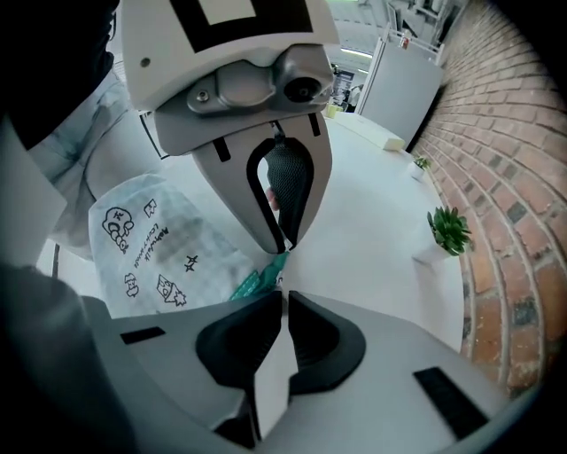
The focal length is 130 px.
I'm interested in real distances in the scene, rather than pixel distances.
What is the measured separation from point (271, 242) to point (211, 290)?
0.063 meters

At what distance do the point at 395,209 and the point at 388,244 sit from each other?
0.332 ft

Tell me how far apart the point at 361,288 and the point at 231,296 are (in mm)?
127

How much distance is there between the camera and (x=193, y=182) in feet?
0.596

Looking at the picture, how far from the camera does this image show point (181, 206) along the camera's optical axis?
0.338ft

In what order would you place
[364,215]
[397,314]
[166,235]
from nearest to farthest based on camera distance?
[166,235]
[397,314]
[364,215]

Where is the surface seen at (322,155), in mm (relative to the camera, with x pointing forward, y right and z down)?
(107, 32, -64)

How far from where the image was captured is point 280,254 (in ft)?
0.428

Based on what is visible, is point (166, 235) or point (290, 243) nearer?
point (166, 235)

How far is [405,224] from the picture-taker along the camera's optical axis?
0.641 feet

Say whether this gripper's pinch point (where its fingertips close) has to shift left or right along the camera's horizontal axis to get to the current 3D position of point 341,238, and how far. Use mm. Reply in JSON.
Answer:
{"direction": "right", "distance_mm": 76}

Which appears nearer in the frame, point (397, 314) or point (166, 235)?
point (166, 235)

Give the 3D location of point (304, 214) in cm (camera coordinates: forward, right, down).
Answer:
(12.0, 1.6, -1.2)

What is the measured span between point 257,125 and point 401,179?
1.429 feet

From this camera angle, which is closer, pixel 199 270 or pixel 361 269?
pixel 199 270

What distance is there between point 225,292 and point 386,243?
0.676 feet

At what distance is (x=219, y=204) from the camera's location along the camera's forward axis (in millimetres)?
162

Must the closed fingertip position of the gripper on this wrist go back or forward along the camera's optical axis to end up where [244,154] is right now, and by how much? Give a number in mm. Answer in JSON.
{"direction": "back", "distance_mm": 21}

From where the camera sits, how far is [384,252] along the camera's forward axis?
0.156 metres

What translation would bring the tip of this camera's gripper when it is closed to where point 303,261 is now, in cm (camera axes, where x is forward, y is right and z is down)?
(3.0, 2.5, -1.8)

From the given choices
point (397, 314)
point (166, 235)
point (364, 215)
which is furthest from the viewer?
point (364, 215)

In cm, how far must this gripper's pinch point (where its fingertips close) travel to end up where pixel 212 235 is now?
7.5

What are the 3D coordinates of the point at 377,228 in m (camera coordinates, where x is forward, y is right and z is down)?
(0.179, 0.138, 0.001)

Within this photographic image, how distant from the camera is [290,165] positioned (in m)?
0.115

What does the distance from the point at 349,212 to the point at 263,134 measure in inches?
6.27

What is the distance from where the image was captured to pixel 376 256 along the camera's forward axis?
0.493 feet

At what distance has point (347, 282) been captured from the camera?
0.128m
